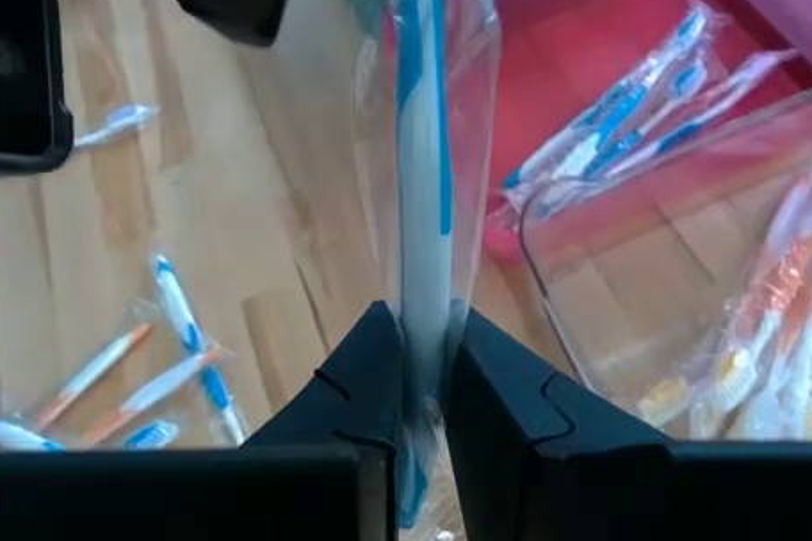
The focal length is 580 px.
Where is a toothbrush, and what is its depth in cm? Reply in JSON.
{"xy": [123, 344], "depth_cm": 38.6}
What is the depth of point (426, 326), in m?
0.091
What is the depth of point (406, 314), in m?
0.091
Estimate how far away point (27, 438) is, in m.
0.358
